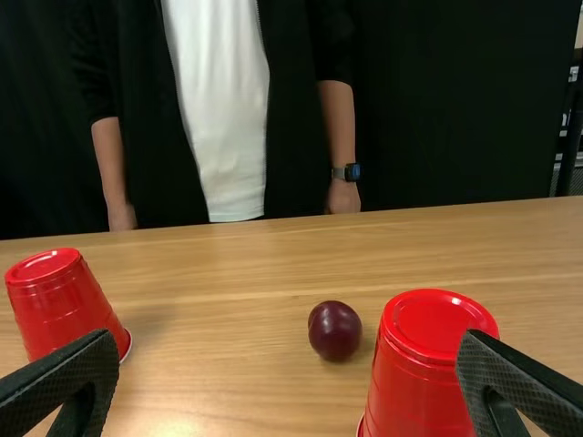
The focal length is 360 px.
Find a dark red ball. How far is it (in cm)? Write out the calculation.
Pixel: (334, 330)
Endpoints: (335, 300), (335, 362)
Span in pixels = 362 − 300 = 62 px
True span ≈ 5.5 cm
Distance from the camera = focal length × true span / span in pixels = 360 × 5.5 / 62 = 31.9 cm
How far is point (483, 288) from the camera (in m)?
0.399
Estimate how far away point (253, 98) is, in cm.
62.0
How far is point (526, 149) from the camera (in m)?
0.819
